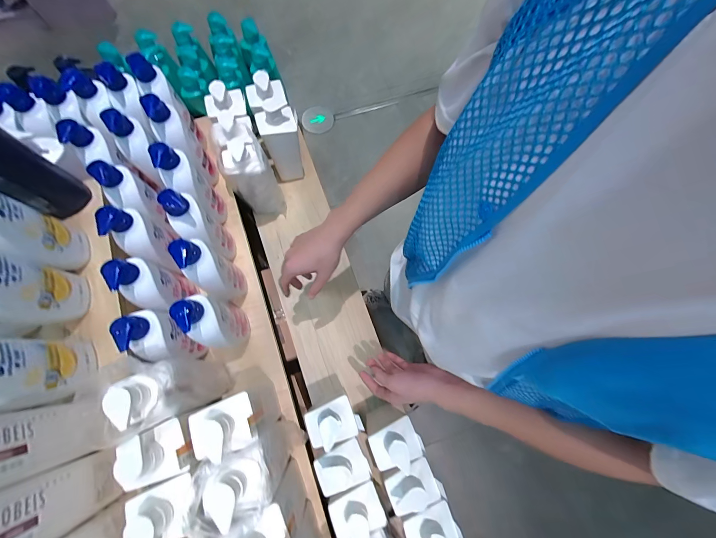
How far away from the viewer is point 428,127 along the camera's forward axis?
1.435 feet

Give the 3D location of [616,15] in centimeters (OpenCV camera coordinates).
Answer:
(14.0, -13.7, 17.3)

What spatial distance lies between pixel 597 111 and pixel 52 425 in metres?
0.609

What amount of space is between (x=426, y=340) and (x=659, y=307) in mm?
286

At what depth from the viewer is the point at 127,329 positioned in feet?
1.462

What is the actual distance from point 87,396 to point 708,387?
609mm

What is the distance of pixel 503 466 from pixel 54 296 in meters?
1.649

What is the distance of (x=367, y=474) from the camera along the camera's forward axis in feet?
1.765

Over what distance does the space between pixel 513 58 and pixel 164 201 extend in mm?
496

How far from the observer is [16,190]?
1.523 feet

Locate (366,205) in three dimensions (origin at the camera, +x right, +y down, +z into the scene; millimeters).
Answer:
(13, -98, 493)

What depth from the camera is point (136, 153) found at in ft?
1.890

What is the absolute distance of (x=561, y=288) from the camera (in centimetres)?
23.3

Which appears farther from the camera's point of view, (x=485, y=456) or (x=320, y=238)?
(x=485, y=456)

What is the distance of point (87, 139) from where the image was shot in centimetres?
54.7

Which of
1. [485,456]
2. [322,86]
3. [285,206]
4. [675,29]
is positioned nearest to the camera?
[675,29]

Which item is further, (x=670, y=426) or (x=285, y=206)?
(x=285, y=206)

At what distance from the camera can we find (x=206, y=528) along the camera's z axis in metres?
0.382

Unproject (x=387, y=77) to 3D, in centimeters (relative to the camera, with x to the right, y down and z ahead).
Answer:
(19.8, -129.7, 216.0)

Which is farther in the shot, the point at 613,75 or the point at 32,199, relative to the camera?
the point at 32,199

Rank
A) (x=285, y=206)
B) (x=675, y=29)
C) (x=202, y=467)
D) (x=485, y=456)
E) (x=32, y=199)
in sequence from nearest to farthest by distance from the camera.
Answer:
(x=675, y=29), (x=202, y=467), (x=32, y=199), (x=285, y=206), (x=485, y=456)

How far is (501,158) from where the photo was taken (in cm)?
24.3

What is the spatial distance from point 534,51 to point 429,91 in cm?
192.4
